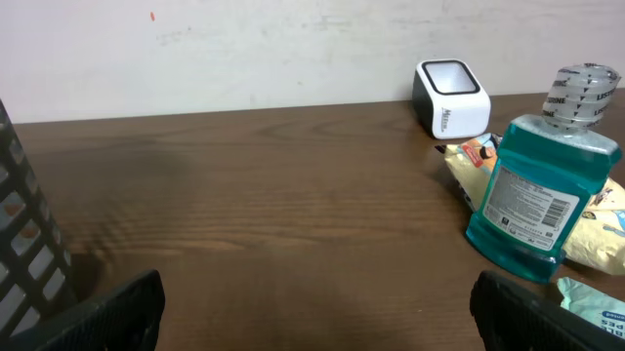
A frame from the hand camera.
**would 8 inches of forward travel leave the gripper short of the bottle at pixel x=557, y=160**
No

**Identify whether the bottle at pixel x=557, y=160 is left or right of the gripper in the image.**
Right for the bottle at pixel x=557, y=160.

